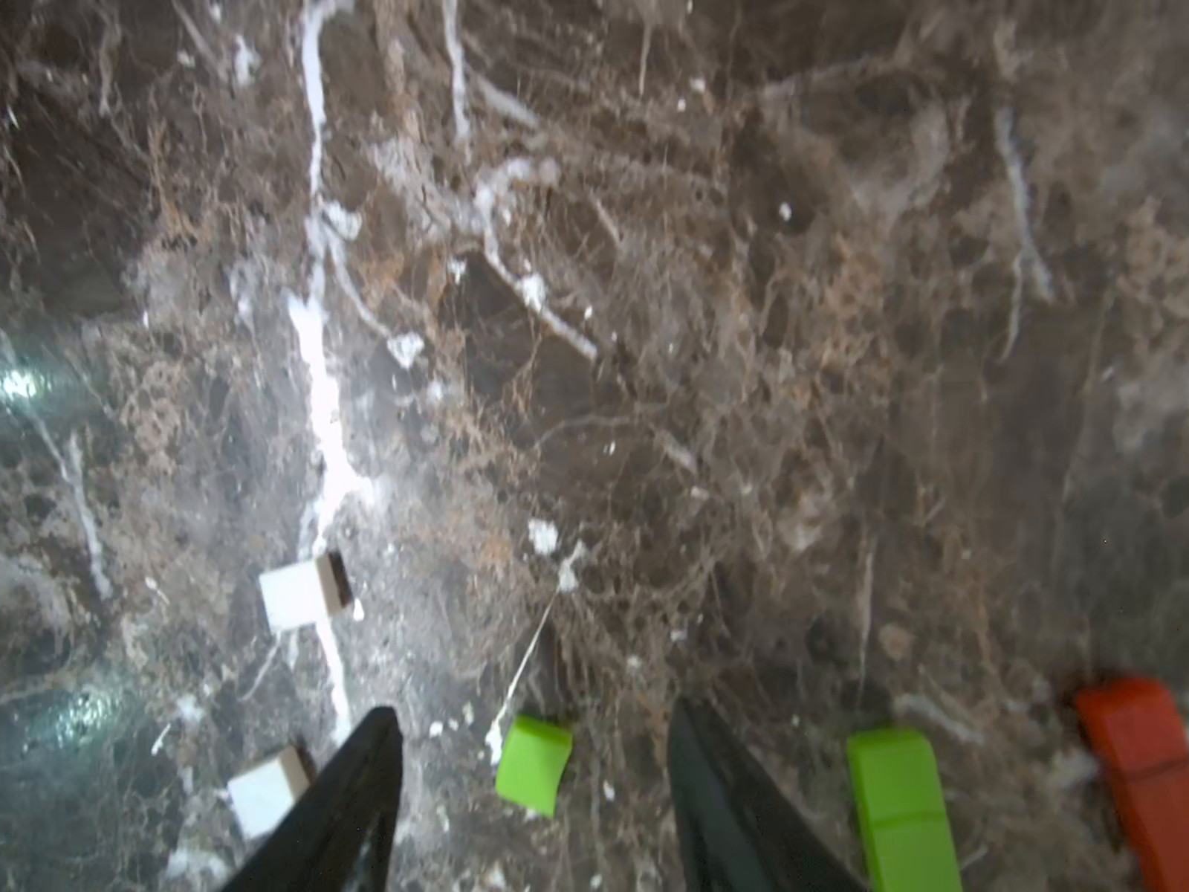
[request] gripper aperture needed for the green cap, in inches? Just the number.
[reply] 0.7
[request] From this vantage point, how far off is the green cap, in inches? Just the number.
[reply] 5.3
